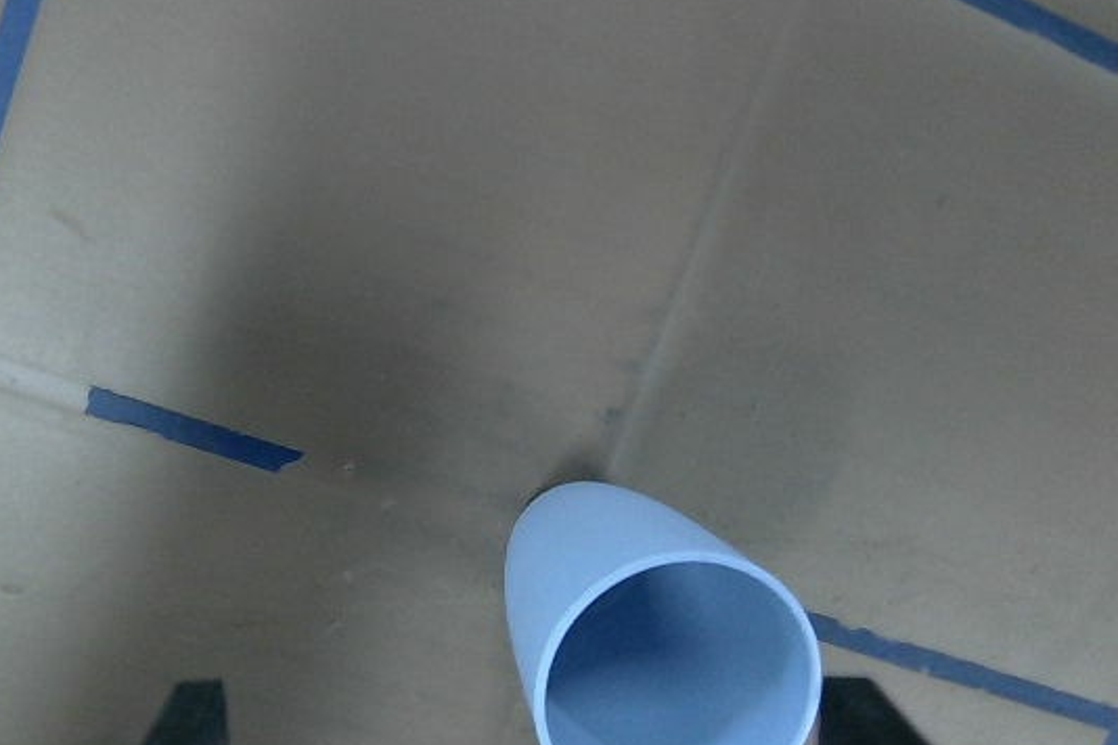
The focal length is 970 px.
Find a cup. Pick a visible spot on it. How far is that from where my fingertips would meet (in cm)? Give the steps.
Where the fingertips would meet: pixel (528, 688), depth ≈ 16.0 cm
Cup: pixel (668, 660), depth ≈ 32.7 cm
Forward = object depth - fingertip depth = 32.7 - 16.0 = 16.7 cm
Right of the fingertips ≈ 6.0 cm
Down from the fingertips ≈ 5.1 cm
Straight-line distance = √(forward² + right² + down²) = √(16.7² + 6.0² + 5.1²) = 18.5 cm
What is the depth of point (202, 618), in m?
0.347
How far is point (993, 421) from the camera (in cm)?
37.2
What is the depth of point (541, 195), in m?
0.338
